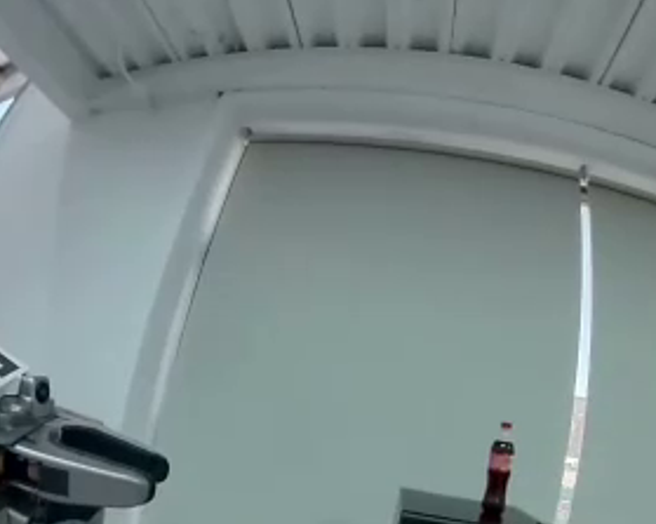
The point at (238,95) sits 6.2 feet from the camera.
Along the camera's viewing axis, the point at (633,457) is 3.2 feet out.
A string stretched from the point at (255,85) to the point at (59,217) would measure 4.1 feet.
